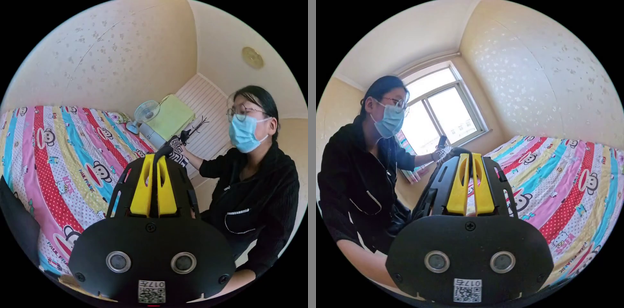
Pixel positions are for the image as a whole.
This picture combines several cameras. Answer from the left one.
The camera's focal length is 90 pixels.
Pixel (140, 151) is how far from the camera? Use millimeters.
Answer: 1136 millimeters
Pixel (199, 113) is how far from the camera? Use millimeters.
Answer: 2200 millimeters
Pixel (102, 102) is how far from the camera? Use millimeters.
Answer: 998 millimeters
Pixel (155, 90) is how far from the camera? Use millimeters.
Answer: 1588 millimeters
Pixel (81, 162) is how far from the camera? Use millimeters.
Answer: 481 millimeters
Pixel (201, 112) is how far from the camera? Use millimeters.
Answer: 2171 millimeters
